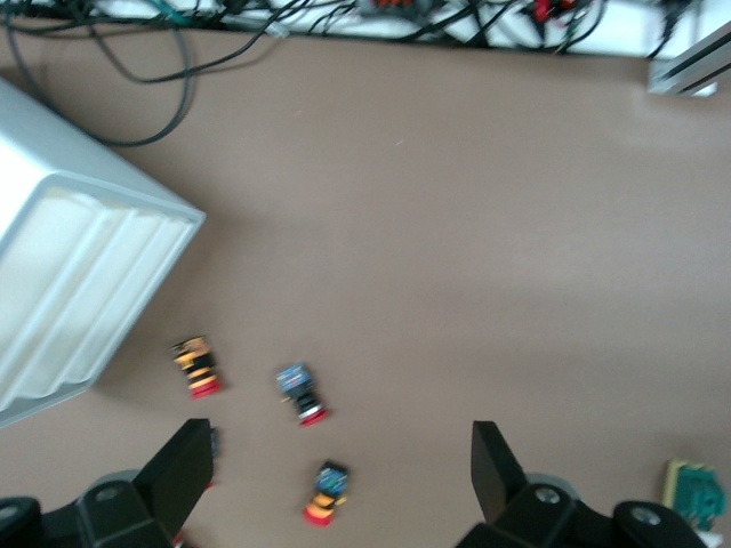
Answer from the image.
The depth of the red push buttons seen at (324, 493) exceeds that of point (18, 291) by 21.8cm.
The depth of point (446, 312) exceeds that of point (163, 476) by 47.0cm.
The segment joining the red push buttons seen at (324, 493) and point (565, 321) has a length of 38.8cm.
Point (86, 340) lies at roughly 51.6cm from the camera.
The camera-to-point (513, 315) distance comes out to 58.6cm.
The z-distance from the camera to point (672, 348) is 58.7cm.
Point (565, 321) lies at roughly 58.6cm from the camera.
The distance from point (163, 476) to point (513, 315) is 53.0cm.
